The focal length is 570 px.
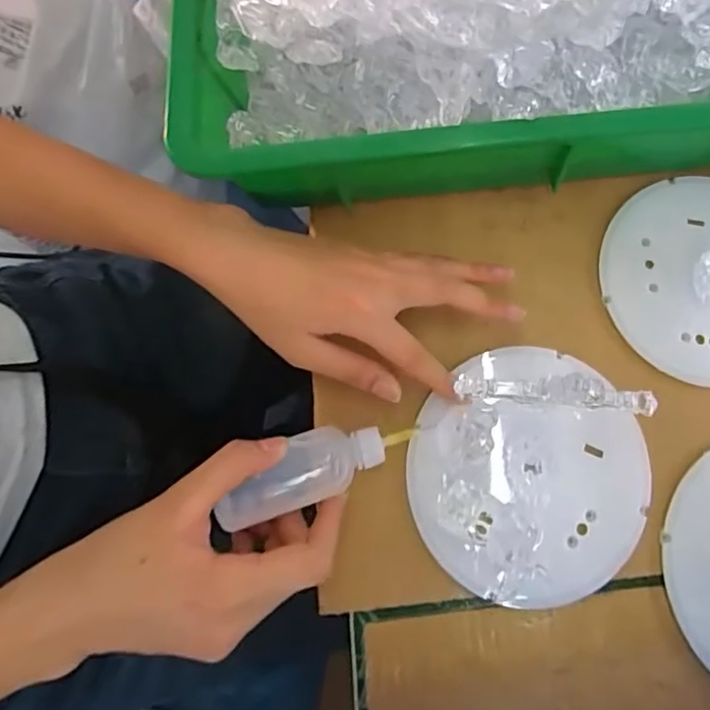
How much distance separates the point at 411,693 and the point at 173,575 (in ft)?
0.451

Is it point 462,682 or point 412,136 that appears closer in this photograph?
point 412,136

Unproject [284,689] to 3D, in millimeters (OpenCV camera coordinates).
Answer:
(-93, 505, 1058)

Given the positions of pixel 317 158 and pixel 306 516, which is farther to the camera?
pixel 306 516

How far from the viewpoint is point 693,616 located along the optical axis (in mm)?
303

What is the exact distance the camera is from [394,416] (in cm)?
34.5

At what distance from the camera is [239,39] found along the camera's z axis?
12.25 inches

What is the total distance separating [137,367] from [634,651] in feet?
1.258

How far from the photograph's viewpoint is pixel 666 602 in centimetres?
31.0

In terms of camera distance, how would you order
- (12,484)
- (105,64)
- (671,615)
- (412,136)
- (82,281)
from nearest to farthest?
(412,136) → (671,615) → (12,484) → (82,281) → (105,64)

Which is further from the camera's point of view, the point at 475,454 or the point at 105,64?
the point at 105,64

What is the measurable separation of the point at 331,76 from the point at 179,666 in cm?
44.1

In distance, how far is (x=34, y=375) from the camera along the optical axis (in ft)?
1.394

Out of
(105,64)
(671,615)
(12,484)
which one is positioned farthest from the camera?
(105,64)

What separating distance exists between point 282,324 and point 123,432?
0.221 m

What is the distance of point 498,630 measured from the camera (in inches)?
12.76

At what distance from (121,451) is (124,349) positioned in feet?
0.248

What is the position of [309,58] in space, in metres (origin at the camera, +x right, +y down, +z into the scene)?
(-0.026, -0.169, 0.307)

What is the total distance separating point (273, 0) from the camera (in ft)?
0.861

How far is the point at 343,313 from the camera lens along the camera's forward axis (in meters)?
0.300

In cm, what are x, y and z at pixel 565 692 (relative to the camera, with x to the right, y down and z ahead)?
(11.0, 16.6, 31.4)

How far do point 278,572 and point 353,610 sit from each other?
0.065 m

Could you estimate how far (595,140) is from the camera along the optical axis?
0.868 feet
